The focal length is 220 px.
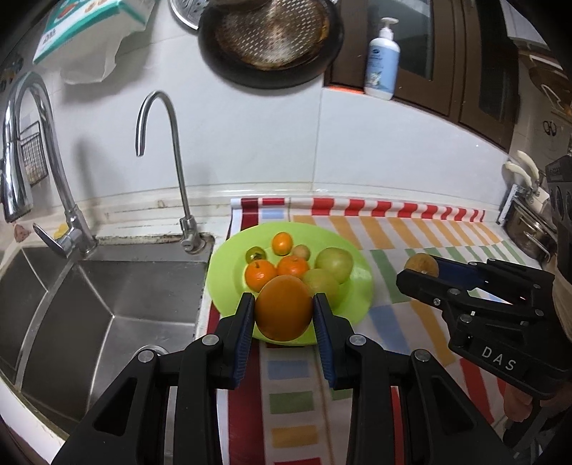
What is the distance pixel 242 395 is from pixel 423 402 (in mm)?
183

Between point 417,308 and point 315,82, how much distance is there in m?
0.386

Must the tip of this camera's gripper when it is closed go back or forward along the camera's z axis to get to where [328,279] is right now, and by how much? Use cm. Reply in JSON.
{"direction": "forward", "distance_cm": 10.2}

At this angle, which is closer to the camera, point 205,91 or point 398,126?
point 205,91

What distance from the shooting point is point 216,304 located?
23.2 cm

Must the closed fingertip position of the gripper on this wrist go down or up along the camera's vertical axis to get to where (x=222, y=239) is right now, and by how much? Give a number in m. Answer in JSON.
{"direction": "up", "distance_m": 0.042}

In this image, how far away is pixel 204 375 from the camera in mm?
55

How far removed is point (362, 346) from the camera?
0.231 feet

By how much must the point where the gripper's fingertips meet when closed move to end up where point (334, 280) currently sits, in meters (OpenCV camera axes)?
(0.057, 0.007, 0.108)

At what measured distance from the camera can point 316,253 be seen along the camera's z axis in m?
0.332

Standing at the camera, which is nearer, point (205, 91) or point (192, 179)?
point (205, 91)

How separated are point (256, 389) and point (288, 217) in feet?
1.025

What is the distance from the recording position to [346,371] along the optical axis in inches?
2.49

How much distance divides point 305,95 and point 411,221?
35.1 centimetres

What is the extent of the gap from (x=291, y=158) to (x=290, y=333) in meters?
0.339

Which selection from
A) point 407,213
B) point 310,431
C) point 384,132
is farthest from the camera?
point 407,213

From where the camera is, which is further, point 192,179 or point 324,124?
point 192,179

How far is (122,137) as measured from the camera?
0.996 feet

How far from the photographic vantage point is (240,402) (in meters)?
0.165

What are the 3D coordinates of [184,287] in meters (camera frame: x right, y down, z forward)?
(-0.181, 0.080, 0.368)

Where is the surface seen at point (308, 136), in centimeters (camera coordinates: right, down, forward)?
(4.5, -18.9, 35.7)

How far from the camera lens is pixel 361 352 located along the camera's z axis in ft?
0.218

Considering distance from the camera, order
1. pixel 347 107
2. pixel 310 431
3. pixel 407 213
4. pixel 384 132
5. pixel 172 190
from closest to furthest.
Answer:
pixel 310 431, pixel 347 107, pixel 384 132, pixel 172 190, pixel 407 213

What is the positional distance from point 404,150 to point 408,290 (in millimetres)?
372

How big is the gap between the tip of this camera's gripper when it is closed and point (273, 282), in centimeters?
2.1

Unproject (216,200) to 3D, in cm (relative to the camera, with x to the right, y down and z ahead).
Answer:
(-12.7, -8.2, 40.1)

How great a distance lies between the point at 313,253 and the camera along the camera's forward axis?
331 mm
